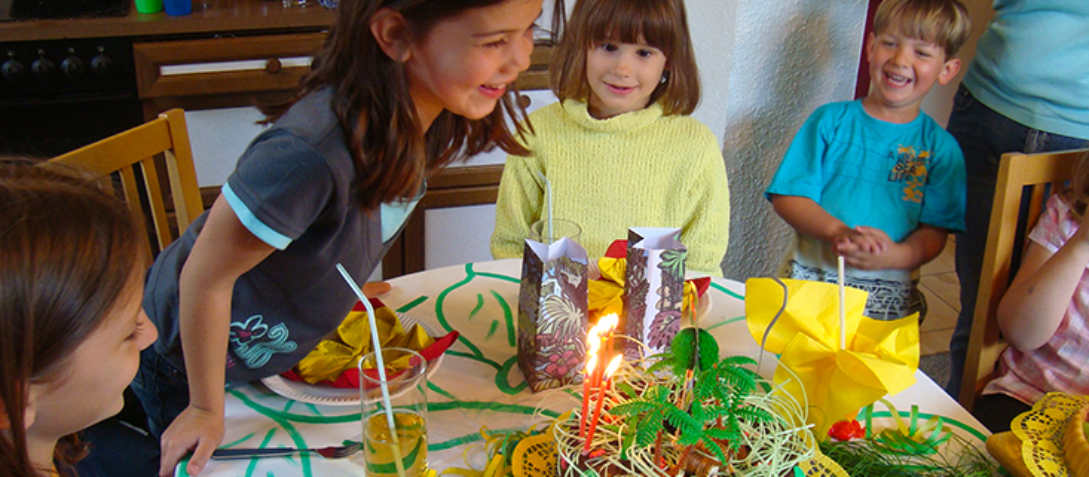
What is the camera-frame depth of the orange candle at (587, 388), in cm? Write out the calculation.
Edge pixels: (593, 353), (585, 435)
Actual size parallel to the image plane: about 7.1 cm
Apparent size = sqrt((593 - 585)^2 + (435 - 353)^2) = 82 px
Focal length: about 800 px
Depth = focal length * actual size / apparent size = 800 * 7.1 / 82 = 69.3 cm
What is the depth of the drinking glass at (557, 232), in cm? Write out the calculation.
Edge pixels: (528, 232), (582, 230)
Actual size parallel to the image plane: about 6.7 cm
Apparent size = sqrt((582 - 528)^2 + (232 - 230)^2) = 54 px
Depth = focal length * actual size / apparent size = 800 * 6.7 / 54 = 99.3 cm
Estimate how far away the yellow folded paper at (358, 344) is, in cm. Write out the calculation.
Edge pixels: (294, 371), (423, 326)
Actual size parallel to the image plane: about 16.7 cm
Apparent size = sqrt((423 - 294)^2 + (371 - 326)^2) = 137 px
Depth = focal length * actual size / apparent size = 800 * 16.7 / 137 = 97.5 cm
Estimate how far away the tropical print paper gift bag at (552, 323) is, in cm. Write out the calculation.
Edge pixels: (551, 242), (551, 390)
Actual size parallel to the image plane: about 16.7 cm
Apparent size = 390 - 242 = 148 px
Depth = focal length * actual size / apparent size = 800 * 16.7 / 148 = 90.3 cm
